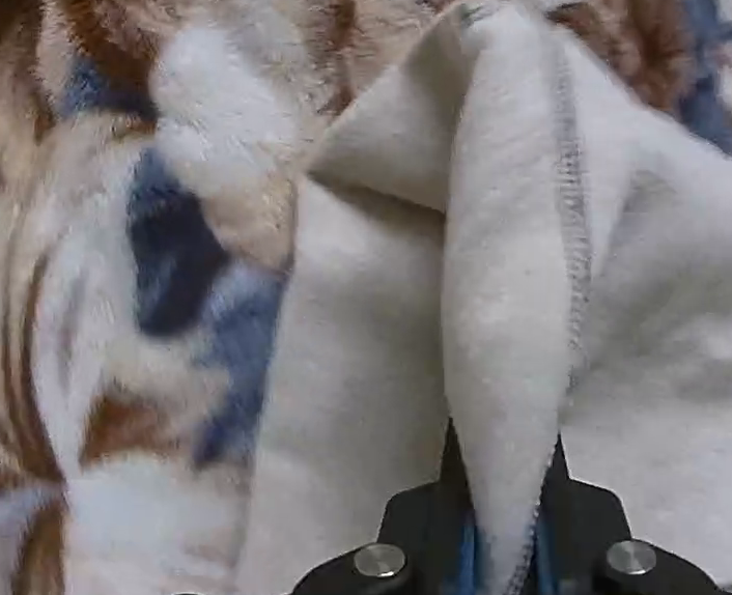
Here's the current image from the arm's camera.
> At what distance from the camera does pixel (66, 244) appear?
117 millimetres.
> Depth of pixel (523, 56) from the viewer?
109 millimetres.
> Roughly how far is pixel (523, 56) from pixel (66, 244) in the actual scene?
95 millimetres.
